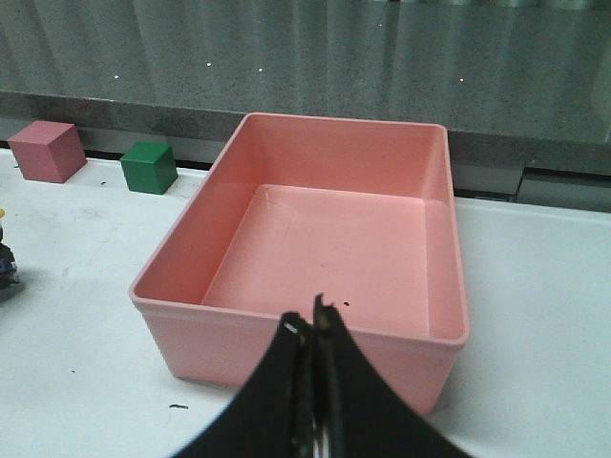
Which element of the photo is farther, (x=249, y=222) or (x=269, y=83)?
(x=269, y=83)

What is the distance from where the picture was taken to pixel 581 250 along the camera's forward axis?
521 mm

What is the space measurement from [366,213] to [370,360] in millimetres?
267

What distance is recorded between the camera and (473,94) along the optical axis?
630 mm

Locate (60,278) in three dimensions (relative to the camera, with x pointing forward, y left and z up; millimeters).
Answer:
(496, 253, -63)

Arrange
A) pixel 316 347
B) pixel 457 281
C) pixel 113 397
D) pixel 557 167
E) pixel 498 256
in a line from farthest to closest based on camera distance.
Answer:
1. pixel 557 167
2. pixel 498 256
3. pixel 113 397
4. pixel 457 281
5. pixel 316 347

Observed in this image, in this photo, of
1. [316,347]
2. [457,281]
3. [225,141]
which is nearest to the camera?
[316,347]

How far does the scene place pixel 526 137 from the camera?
54.0 cm

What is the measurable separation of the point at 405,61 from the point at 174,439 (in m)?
0.597

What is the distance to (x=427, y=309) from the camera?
45.1 cm

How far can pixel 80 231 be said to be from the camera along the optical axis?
0.555 metres

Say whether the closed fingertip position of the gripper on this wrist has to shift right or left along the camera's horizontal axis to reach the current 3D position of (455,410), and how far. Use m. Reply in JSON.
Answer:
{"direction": "right", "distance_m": 0.118}

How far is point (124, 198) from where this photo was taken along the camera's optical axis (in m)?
0.604

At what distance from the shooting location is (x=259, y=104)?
61.0cm

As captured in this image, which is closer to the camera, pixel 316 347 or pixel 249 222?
pixel 316 347

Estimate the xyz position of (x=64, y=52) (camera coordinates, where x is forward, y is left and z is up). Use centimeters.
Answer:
(74.3, 37.3, 26.0)

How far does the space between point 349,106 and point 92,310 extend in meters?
0.382

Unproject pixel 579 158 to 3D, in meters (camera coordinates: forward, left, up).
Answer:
(0.539, -0.314, 0.067)

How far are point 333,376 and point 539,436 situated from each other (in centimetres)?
35.2

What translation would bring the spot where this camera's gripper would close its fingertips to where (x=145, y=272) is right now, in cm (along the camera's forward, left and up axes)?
(23.9, 12.1, -0.9)

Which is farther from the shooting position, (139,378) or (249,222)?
(249,222)

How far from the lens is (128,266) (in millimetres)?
508

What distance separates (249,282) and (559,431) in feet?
0.963

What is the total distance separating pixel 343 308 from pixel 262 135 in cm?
24.6

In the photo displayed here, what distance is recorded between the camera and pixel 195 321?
0.337 meters

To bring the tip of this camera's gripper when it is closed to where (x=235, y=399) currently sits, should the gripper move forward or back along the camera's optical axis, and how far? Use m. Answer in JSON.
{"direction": "back", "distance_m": 0.040}

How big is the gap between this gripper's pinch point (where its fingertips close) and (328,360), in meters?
0.029
